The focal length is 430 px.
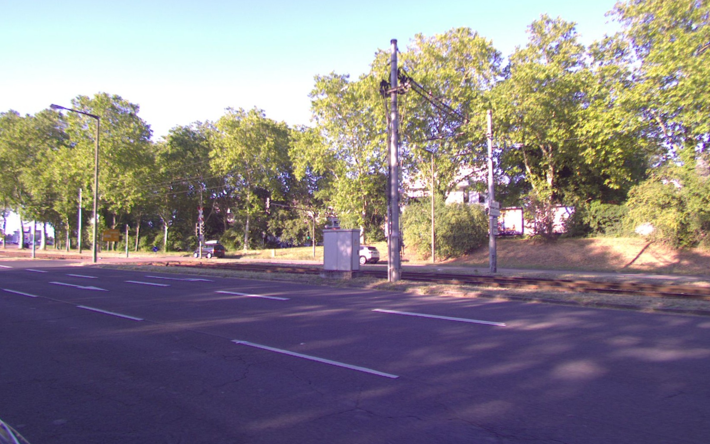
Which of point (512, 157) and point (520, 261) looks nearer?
point (520, 261)

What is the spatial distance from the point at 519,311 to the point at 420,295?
11.4 ft

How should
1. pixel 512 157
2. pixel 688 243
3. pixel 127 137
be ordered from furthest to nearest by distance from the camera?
pixel 127 137
pixel 512 157
pixel 688 243

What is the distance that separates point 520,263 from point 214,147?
4220 centimetres

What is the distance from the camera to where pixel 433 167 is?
40.0 m

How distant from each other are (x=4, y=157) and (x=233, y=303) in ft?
224

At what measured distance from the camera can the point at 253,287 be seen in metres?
15.6

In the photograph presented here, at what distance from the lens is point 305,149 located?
164 feet

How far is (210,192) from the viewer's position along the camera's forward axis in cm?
7710

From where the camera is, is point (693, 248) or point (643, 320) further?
point (693, 248)

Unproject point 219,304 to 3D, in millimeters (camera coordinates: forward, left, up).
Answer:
(11201, 3490, -2082)

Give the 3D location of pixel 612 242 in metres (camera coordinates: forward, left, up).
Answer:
(34.86, -20.98, -1.63)

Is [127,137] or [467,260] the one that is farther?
[127,137]

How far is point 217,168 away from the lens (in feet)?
187

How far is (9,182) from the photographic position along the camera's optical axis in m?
67.5

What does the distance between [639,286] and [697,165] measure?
68.2 feet

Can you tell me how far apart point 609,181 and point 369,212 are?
27.3 meters

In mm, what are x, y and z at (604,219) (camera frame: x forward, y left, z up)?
(38873, -22615, 219)

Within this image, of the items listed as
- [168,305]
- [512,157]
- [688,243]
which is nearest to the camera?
[168,305]

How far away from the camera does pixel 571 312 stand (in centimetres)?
955

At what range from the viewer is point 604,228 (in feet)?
127

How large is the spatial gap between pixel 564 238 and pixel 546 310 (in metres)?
34.5

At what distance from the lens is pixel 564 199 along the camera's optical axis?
40891 mm
